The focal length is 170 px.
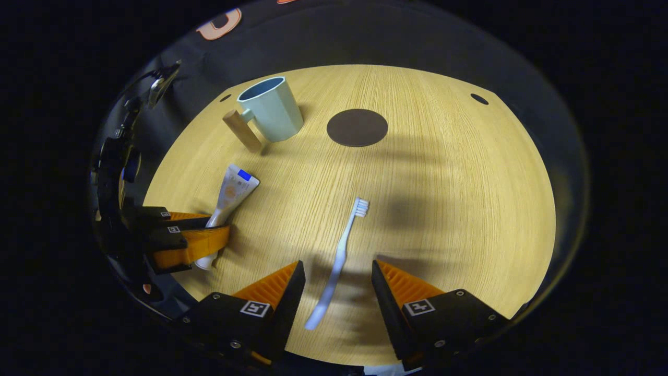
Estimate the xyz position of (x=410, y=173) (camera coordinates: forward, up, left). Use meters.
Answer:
(0.176, 0.026, -0.083)

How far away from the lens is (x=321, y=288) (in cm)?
13.7

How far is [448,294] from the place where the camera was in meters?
0.062

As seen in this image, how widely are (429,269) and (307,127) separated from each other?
0.262m

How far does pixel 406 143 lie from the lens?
0.194m

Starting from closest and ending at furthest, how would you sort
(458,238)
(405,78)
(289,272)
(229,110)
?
1. (289,272)
2. (458,238)
3. (405,78)
4. (229,110)

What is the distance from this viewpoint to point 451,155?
17.7cm

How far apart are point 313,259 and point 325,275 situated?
22 mm

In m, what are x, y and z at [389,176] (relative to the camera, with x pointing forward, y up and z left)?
(0.178, 0.021, -0.057)

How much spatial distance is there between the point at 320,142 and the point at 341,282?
0.191 meters

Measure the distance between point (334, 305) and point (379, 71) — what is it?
0.533 meters

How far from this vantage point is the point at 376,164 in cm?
18.7

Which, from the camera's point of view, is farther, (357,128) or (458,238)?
(357,128)

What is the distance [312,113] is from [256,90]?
0.348ft

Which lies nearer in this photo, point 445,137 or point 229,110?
point 445,137

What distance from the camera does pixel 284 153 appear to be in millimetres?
216

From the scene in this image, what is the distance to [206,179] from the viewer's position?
228 millimetres

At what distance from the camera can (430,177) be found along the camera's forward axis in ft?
0.555

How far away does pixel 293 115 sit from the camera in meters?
0.205

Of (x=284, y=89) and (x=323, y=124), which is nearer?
(x=284, y=89)

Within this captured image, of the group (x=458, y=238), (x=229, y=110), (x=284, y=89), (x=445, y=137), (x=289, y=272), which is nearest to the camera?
(x=289, y=272)

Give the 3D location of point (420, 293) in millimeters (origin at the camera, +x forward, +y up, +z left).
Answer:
(78, -72, -53)

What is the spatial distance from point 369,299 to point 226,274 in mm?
174
